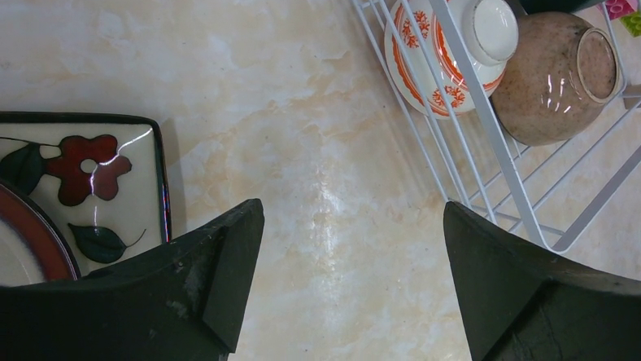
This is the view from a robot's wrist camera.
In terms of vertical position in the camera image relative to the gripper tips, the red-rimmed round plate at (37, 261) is further down.
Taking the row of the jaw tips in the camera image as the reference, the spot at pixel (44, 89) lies above it.
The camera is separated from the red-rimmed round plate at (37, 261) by 18.0cm.
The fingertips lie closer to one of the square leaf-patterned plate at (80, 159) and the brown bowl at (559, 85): the square leaf-patterned plate.
